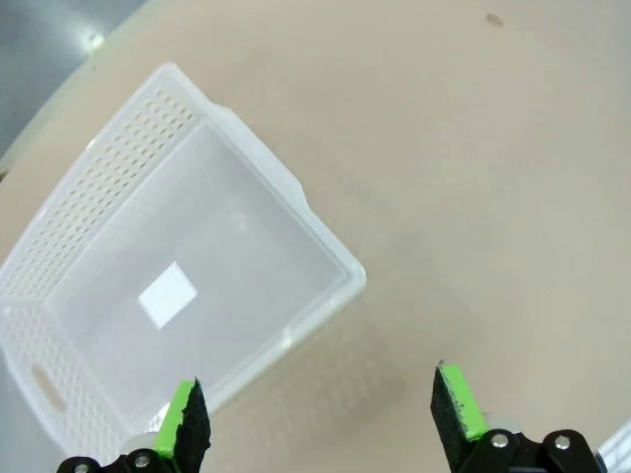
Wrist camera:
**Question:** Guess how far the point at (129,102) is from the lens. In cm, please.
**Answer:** It's about 27.0 centimetres away.

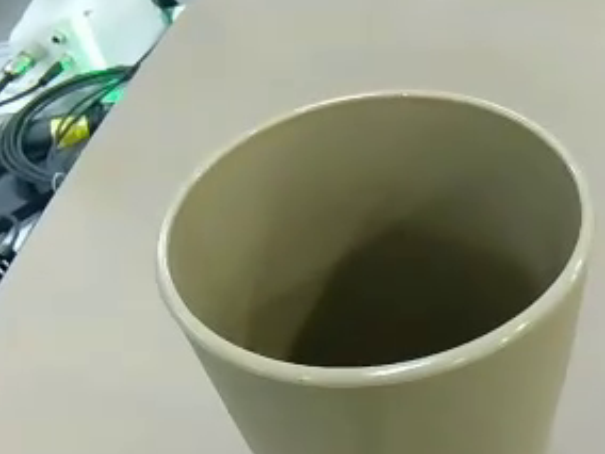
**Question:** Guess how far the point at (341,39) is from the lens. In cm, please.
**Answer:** It's about 54.9 centimetres away.

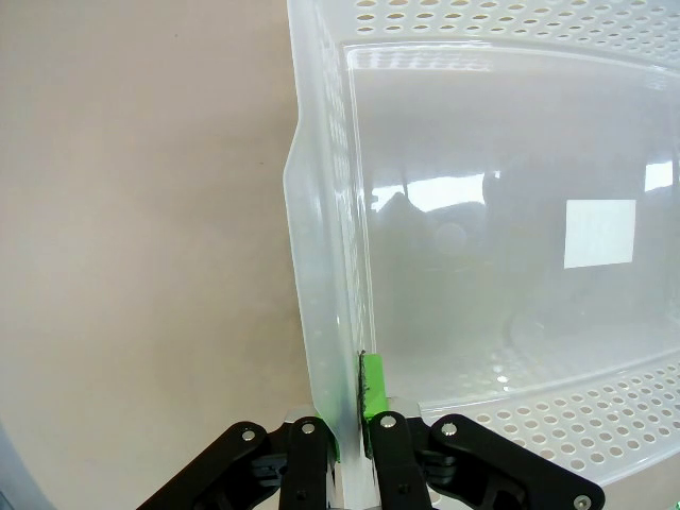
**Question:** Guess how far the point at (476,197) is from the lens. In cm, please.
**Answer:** It's about 18.3 centimetres away.

